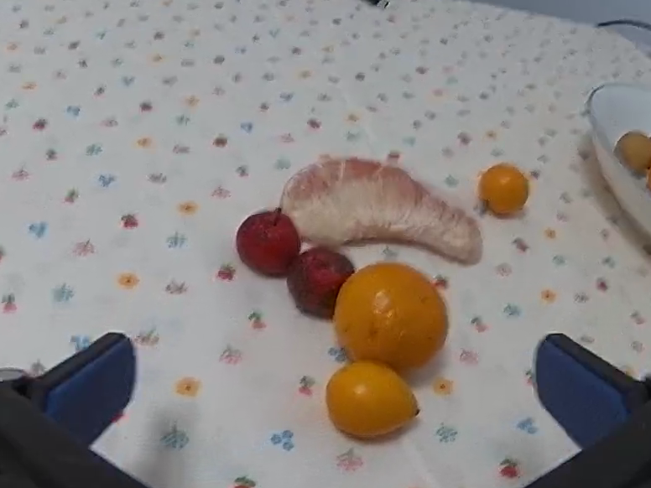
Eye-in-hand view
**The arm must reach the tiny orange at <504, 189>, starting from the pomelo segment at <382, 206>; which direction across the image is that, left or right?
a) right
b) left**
a

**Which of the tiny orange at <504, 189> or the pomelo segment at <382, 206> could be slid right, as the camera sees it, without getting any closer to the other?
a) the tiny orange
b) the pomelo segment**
a

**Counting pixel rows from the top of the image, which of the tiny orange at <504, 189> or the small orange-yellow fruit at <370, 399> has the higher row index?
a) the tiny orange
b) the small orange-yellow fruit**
b

